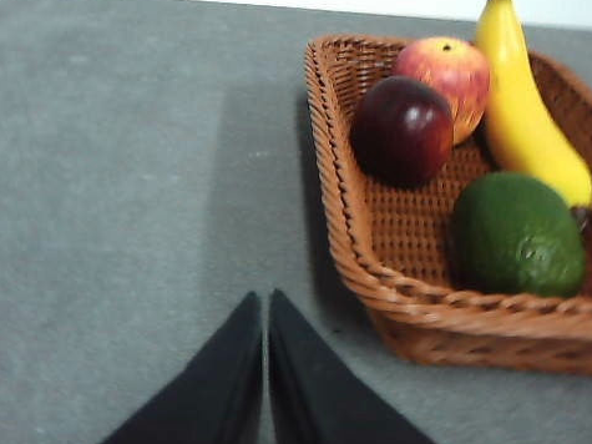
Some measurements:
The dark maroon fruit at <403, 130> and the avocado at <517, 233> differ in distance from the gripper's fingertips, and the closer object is the avocado.
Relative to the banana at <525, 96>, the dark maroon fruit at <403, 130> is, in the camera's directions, 3.6 in left, 1.0 in down and 1.9 in back.
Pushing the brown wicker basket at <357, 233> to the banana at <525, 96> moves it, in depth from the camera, farther
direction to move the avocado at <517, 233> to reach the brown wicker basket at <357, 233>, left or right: left
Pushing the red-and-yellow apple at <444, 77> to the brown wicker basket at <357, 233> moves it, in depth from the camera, closer
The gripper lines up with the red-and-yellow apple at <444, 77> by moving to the right.
